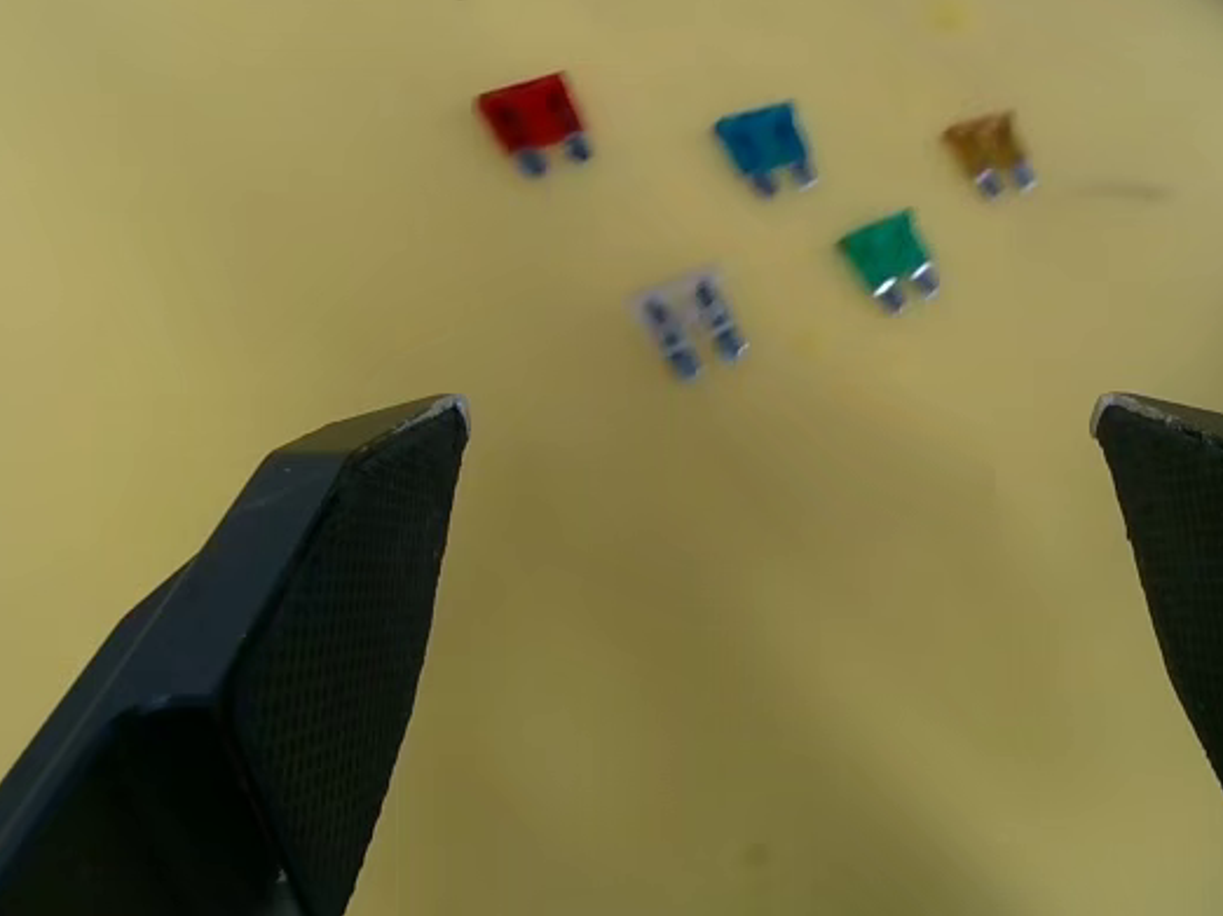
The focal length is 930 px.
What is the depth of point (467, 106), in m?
0.181
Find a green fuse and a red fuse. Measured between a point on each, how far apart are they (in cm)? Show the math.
Green fuse: at (886, 251), depth ≈ 19.1 cm
Red fuse: at (533, 115), depth ≈ 18.0 cm
Gap across the image ≈ 7.6 cm
Depth gap = 19.1 − 18.0 = 1.1 cm
Straight-line distance = √(gap across the image² + depth gap²) = √(7.6² + 1.1²) = 7.7 cm
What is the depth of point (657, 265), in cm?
17.7
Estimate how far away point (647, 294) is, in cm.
17.3
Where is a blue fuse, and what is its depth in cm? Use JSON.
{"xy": [760, 139], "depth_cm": 19.5}
